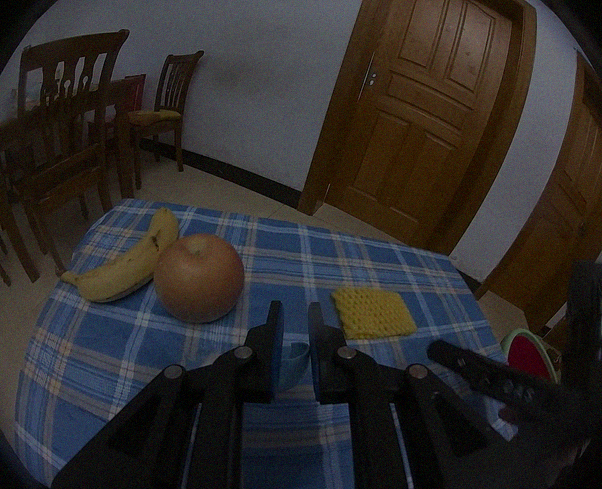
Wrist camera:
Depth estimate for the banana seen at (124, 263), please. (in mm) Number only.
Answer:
152
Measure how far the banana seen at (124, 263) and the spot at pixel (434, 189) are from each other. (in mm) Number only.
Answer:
1520
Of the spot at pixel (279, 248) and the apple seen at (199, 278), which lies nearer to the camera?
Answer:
apple seen at (199, 278)
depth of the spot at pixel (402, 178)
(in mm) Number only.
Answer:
1303
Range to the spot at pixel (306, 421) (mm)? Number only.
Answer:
132
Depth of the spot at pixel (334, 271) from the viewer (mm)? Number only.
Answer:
264
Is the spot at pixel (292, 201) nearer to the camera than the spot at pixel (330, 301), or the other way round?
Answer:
spot at pixel (330, 301)
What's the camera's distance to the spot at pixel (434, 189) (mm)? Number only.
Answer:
1239
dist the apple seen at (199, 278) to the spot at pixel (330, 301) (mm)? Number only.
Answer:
135
